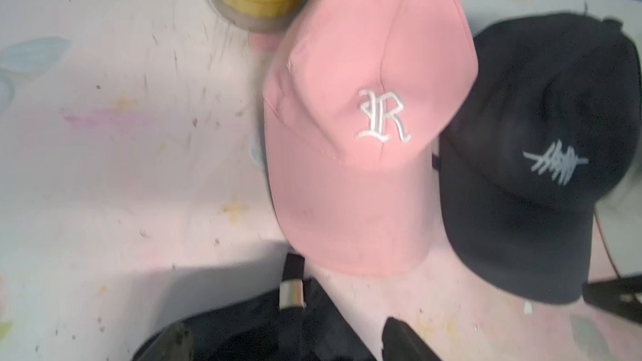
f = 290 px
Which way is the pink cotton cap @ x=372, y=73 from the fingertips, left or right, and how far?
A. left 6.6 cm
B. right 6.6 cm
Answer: B
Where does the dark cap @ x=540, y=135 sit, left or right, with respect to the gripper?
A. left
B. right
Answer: B
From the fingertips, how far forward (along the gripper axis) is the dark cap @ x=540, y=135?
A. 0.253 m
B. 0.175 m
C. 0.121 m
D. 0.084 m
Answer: B
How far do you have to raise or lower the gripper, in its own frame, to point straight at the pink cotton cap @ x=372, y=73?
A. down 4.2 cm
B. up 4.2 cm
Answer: B
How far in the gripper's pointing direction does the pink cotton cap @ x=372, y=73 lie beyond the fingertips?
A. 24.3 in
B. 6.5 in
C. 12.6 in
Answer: B
